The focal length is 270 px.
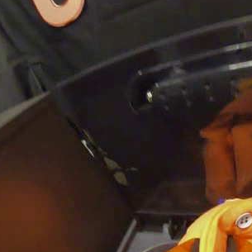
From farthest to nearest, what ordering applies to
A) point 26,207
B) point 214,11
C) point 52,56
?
point 52,56 → point 214,11 → point 26,207

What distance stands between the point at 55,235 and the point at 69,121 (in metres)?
0.164

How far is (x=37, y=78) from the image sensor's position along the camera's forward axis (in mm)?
1257

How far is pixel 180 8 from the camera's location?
27.55 inches

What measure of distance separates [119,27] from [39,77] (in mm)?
562

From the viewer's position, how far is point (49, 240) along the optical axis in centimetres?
28.5

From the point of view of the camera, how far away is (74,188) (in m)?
0.336

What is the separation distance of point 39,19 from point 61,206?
1.025 metres

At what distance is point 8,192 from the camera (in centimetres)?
27.1

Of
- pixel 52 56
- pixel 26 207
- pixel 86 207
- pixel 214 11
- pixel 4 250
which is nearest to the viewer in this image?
pixel 4 250

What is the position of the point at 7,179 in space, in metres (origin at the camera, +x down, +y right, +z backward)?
(0.064, -0.135, -0.275)

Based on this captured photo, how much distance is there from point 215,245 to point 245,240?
18mm

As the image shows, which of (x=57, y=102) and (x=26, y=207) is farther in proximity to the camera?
(x=57, y=102)

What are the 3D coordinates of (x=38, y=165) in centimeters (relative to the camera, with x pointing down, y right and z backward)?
(5.1, -10.7, -31.0)

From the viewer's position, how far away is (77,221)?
1.057 feet

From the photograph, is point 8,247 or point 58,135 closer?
point 8,247

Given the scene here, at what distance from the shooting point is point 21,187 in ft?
0.931

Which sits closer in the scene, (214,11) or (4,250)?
(4,250)

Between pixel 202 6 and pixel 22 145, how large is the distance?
2.045 ft

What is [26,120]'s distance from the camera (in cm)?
31.0

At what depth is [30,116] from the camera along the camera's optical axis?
1.032ft

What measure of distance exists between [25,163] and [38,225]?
0.264 feet

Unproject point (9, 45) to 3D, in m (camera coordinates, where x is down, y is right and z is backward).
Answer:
(-0.427, -0.590, -1.167)
